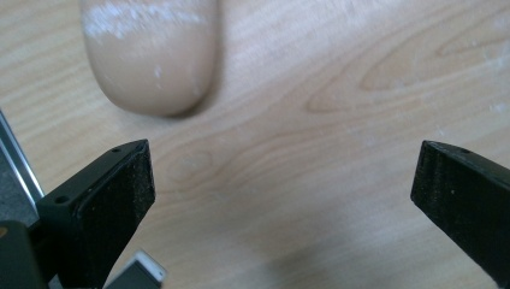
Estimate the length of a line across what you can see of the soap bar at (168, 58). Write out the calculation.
Physical span ≈ 5.2 cm
Opposite edges: (89, 58), (215, 58)
Apparent span = 215 - 89 = 126 px
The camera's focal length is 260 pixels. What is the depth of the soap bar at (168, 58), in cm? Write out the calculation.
Distance from the camera = focal length · physical span / apparent span = 260 · 5.2 / 126 = 10.7 cm
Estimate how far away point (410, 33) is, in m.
0.122
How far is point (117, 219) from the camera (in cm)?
6.9
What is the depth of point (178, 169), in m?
0.134
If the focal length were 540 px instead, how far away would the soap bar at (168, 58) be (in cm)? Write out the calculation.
Distance from the camera = focal length · physical span / apparent span = 540 · 5.2 / 126 = 22.3 cm
